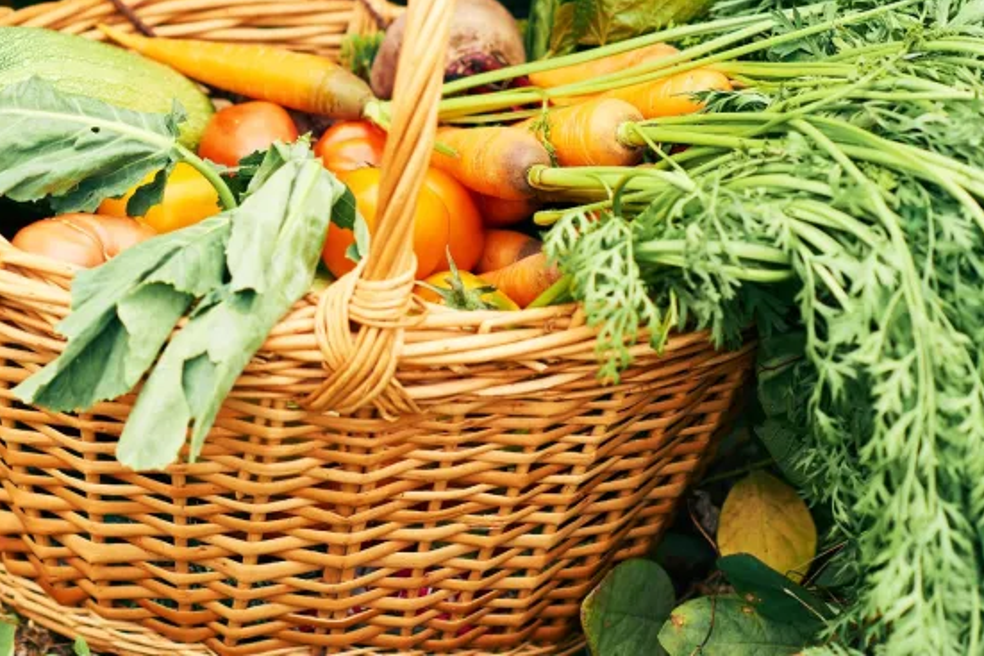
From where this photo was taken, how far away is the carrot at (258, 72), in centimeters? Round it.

Estimated at 126 cm.

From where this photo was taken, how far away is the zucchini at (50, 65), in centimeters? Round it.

About 120 cm from the camera.

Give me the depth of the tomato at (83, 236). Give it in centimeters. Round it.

About 110 cm from the camera.

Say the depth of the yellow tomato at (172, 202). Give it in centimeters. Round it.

Estimated at 117 cm.

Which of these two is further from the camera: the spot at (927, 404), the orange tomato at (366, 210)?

the orange tomato at (366, 210)

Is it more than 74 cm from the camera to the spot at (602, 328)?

yep

